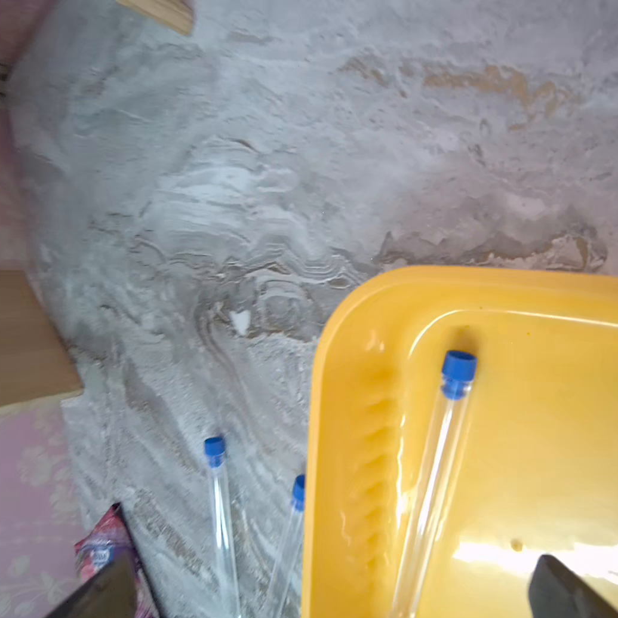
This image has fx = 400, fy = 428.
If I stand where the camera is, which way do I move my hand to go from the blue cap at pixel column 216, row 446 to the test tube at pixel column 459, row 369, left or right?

Right

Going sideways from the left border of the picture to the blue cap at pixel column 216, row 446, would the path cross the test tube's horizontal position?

No

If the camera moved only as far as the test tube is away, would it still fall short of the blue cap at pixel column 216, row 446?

Yes

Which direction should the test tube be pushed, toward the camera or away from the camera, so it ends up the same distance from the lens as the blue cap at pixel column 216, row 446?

Away from the camera

